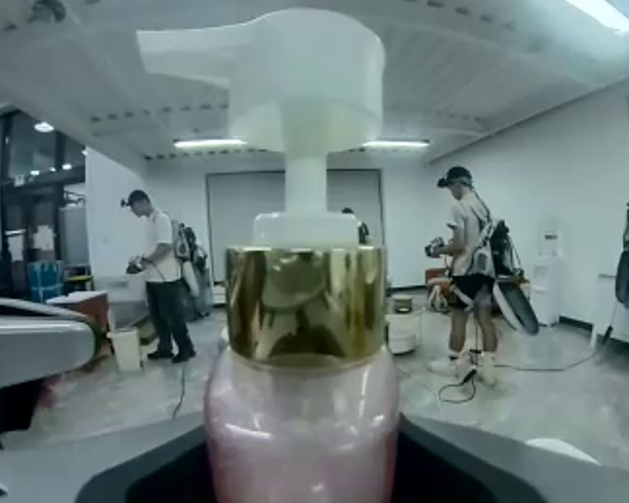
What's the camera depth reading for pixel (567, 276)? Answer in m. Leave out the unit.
3.00
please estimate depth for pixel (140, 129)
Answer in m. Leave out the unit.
3.58
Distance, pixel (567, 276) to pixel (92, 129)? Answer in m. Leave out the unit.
6.43
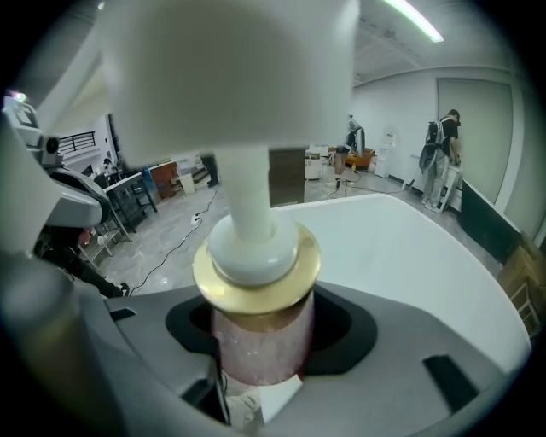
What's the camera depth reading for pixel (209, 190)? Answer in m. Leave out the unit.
2.65
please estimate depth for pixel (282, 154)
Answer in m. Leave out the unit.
1.12
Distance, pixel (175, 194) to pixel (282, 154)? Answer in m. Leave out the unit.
3.05
